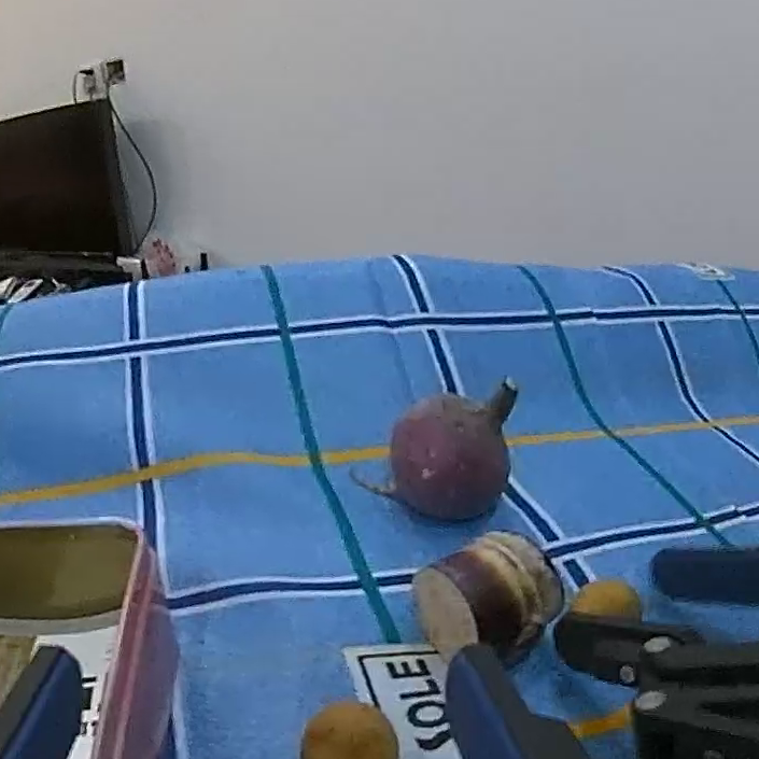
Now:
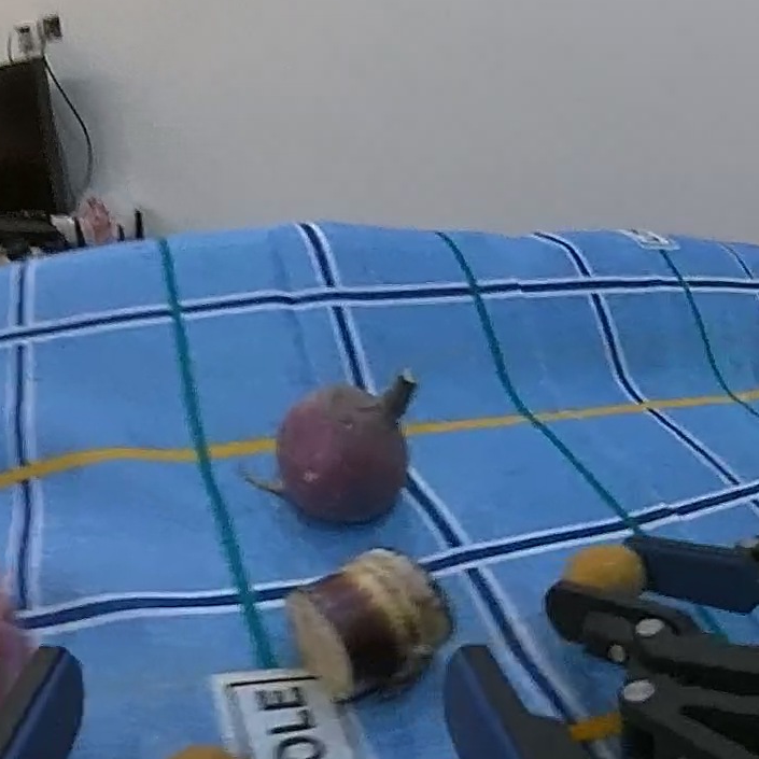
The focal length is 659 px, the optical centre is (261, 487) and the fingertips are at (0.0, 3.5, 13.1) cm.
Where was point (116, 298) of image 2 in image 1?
[226, 318]
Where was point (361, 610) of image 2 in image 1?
[486, 582]
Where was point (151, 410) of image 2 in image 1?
[264, 420]
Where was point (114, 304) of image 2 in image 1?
[225, 322]
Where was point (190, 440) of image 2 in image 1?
[303, 447]
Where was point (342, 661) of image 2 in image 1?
[469, 628]
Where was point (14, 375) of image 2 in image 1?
[130, 384]
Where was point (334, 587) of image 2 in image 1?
[460, 561]
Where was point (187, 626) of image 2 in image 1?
[316, 606]
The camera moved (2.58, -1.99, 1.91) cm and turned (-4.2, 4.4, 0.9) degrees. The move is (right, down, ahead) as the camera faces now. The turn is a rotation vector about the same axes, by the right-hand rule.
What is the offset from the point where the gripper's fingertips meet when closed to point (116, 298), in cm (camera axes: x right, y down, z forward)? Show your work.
In image 1: (226, 318)
Lens distortion: too large to triangulate
Depth by eye ≈ 30.9 cm
Right of the camera ≈ -7.1 cm
Down from the camera ≈ -9.3 cm
Offset = (right, down, depth) − fingertips = (-7.1, -9.3, 30.9) − (0.0, 3.5, 13.1) = (-7.1, -12.8, 17.8) cm
Between the fingers? no
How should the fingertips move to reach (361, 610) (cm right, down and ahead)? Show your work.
In image 1: (486, 582)
Lens distortion: small
Without the rotation = (486, 582) rotated by (4.2, -4.4, -0.9) degrees = (430, 528)
Shift in y = 528 − 610 = -82 px
Pixels from centre = 528 − 487 = 41 px
Depth = (focal length × move down − pixels from centre × move ahead) ÷ shift = (659 × (-1.99) − 41 × 1.91) ÷ (-82) = (-1311.41 − 78.31) ÷ (-82) = -1389.72 ÷ (-82) = 16.9 cm
Right of the camera = (x − centre x) × depth ÷ focal length = (361 − 261) × 16.9 ÷ 659 = 2.6 cm
Down from the camera = (y − centre y) × depth ÷ focal length = (610 − 487) × 16.9 ÷ 659 = 3.2 cm
Offset = (right, down, depth) − fingertips = (2.6, 3.2, 16.9) − (0.0, 3.5, 13.1) = (2.6, -0.3, 3.8) cm
Between the fingers? no
